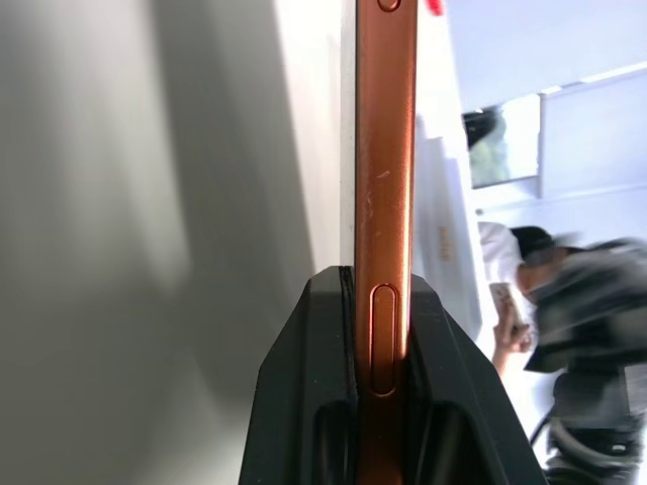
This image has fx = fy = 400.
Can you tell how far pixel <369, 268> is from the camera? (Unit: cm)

About 6.6cm

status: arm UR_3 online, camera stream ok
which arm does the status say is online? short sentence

The arm online is UR_3.

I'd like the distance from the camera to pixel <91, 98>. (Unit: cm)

About 8.6cm

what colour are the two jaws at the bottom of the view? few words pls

Black, both of them

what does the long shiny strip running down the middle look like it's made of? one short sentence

It looks like it's made of metal.

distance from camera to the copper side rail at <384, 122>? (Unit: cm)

About 6.9cm

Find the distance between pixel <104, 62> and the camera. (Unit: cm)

About 9.0cm

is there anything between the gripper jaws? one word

Yes

